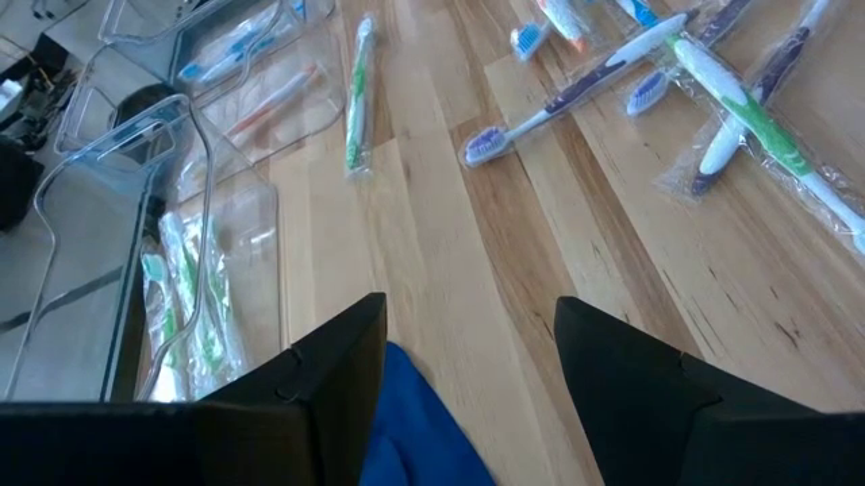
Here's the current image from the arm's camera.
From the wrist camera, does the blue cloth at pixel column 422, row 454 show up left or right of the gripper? Left.
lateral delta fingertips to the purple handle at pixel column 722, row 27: Right: 17.4cm.
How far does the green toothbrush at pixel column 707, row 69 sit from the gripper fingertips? 24.3cm.
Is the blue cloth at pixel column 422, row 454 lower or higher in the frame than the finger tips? Lower.
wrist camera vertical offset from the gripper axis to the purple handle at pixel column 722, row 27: Up: 9.3cm.
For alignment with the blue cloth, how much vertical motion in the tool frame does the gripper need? Down: 13.6cm.
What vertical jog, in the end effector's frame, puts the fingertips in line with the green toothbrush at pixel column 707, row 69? Up: 6.7cm.
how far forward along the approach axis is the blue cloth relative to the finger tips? 9.2cm.
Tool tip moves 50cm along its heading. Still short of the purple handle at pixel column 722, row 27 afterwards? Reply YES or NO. NO.
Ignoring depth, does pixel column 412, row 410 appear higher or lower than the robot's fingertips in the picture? Lower.
